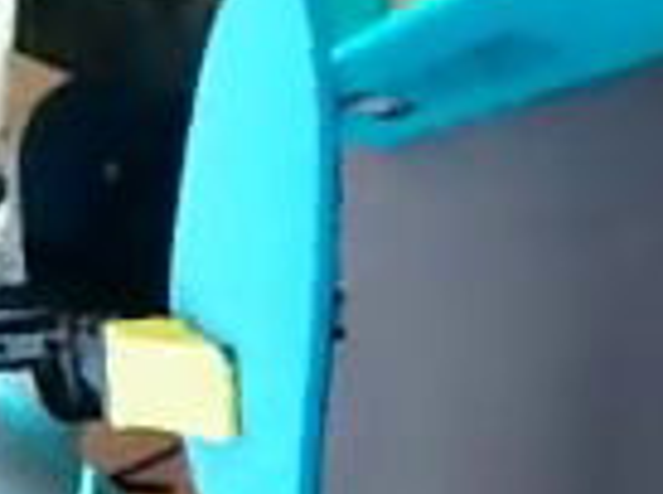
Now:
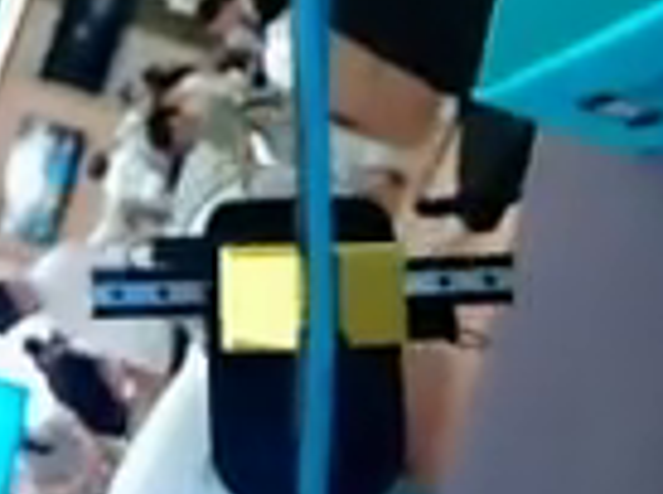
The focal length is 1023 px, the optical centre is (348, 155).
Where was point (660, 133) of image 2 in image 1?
[412, 122]
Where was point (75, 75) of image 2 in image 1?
out of view
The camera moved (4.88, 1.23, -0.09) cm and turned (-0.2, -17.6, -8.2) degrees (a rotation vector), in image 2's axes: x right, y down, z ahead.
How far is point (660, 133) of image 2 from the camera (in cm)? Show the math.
Same point in image 1: (412, 122)
Lens distortion: too large to triangulate
Depth ≈ 69.1 cm
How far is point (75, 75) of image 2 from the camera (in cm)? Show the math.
Same point in image 1: out of view, so can't triangulate
Depth ≈ 705.7 cm
